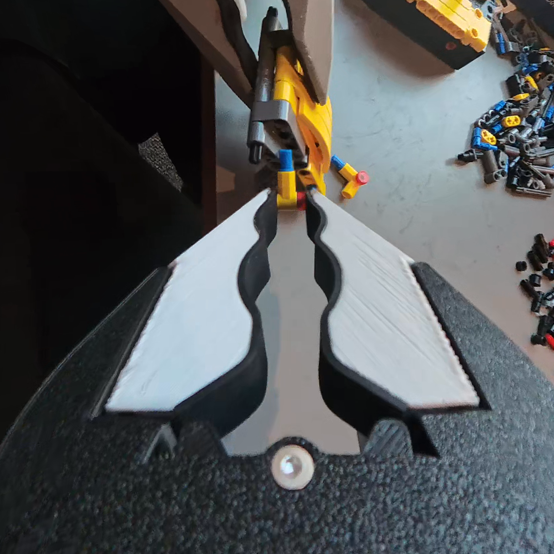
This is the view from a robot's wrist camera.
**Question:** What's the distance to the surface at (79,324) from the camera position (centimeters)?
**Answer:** Maybe 24.8cm.

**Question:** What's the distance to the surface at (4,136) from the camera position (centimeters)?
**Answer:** Maybe 22.9cm.

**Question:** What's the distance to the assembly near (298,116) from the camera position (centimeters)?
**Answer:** Maybe 13.5cm.

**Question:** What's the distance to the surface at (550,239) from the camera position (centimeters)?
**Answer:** Maybe 28.1cm.

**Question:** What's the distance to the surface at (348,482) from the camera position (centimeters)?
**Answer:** Maybe 5.4cm.

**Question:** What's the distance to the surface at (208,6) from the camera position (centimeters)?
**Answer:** Maybe 12.1cm.

